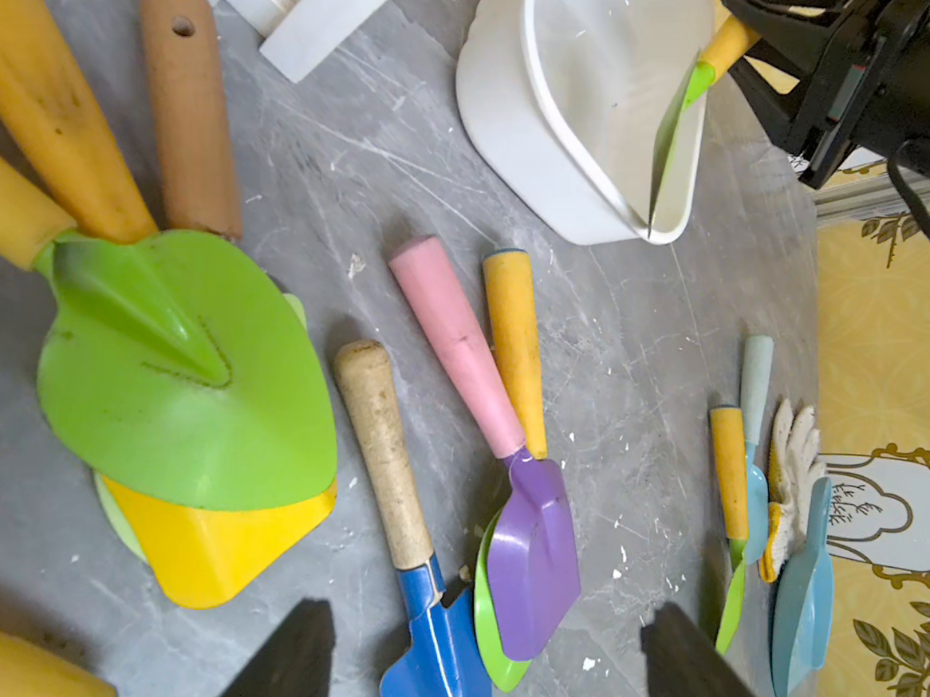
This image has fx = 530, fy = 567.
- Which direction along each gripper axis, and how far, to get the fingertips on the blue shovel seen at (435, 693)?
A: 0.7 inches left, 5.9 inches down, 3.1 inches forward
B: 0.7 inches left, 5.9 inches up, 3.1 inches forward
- A
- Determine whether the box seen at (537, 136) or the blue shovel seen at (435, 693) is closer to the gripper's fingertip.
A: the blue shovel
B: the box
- A
